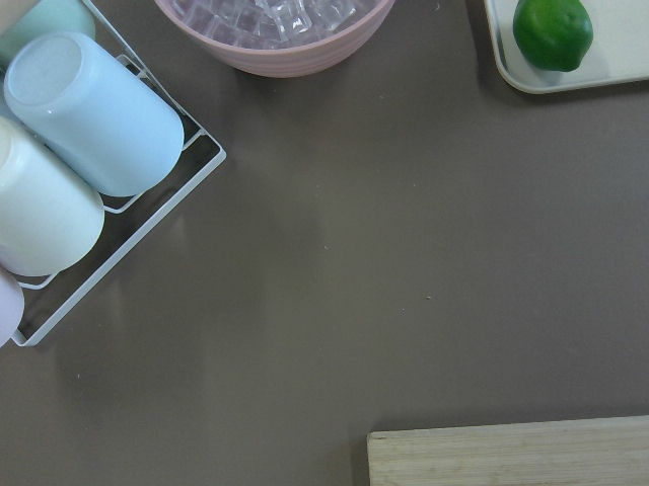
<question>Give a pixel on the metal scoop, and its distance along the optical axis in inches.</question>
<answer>The camera can't see the metal scoop from here.</answer>
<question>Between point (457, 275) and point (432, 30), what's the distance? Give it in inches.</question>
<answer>8.5 inches</answer>
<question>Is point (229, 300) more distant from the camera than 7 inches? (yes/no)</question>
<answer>yes</answer>
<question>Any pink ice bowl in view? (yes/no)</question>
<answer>yes</answer>
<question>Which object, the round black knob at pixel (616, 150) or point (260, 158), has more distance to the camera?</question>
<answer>I don't see a round black knob.</answer>
